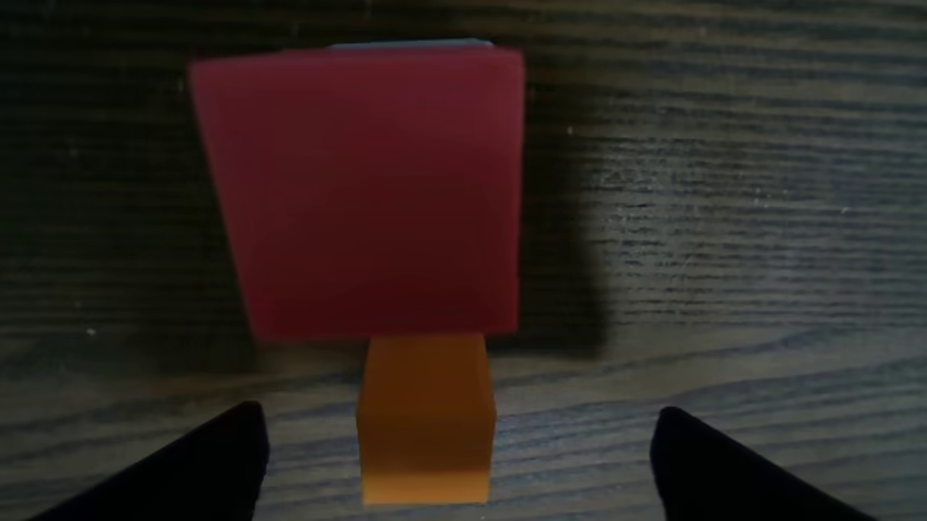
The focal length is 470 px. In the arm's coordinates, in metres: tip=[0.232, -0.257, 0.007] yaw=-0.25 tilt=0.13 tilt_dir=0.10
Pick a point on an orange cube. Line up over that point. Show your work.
Orange cube: pixel (425, 433)
Spot straight below the gripper: (454, 435)
Gap right in the picture ~ -0.006 m
Gap up in the picture ~ 0.010 m
Picture right, in the arm's axes = (cos(yaw), sin(yaw)) = (cos(-0.25), sin(-0.25)) = (0.969, -0.247)
Picture up, in the arm's axes = (-sin(yaw), cos(yaw)) = (0.247, 0.969)
Move = gap right * picture right + gap up * picture up = -0.006 * (0.969, -0.247) + 0.010 * (0.247, 0.969) = (-0.003, 0.011) m
Goal = tip + move = (0.232, -0.257) + (-0.003, 0.011) = (0.229, -0.246) m
Length of the move = sqrt((-0.003)**2 + 0.011**2) = 0.011 m
Lined up before moving (within 0.02 m)? 0.011 < 0.02, so yes
